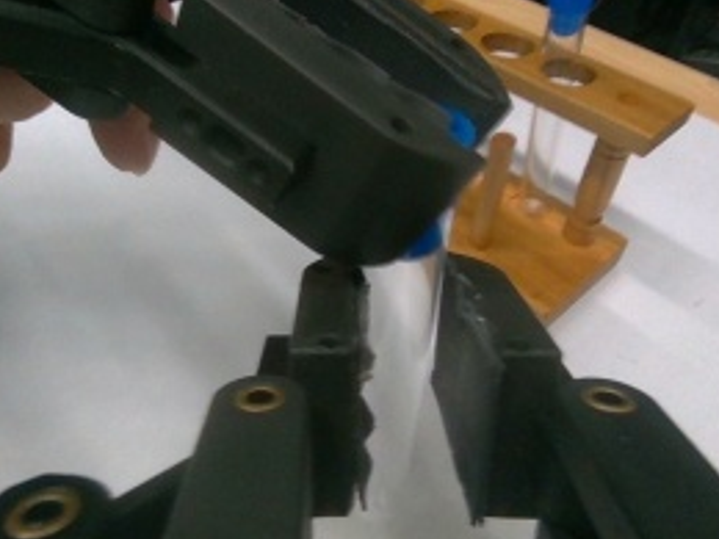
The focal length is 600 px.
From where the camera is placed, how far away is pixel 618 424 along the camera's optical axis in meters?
0.065

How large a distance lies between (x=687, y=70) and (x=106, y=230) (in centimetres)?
43.9

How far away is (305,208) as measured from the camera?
0.085m

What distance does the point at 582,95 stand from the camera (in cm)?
23.1

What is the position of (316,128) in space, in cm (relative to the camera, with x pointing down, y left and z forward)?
(-1.9, 0.6, 7.9)

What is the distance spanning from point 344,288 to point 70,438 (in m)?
0.174

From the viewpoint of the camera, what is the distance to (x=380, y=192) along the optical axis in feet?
0.263

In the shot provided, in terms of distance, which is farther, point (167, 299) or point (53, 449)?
point (167, 299)

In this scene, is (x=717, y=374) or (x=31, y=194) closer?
(x=717, y=374)

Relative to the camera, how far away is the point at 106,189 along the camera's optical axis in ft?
1.029

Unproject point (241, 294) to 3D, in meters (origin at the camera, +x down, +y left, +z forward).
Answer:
(0.011, 0.053, 0.267)

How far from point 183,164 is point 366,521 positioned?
0.714 ft

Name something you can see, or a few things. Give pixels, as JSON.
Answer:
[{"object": "clear test tube", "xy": [405, 357]}]

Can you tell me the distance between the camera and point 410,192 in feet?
0.264

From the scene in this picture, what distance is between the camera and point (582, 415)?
66 millimetres

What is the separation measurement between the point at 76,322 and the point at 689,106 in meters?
0.260

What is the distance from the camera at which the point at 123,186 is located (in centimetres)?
31.5
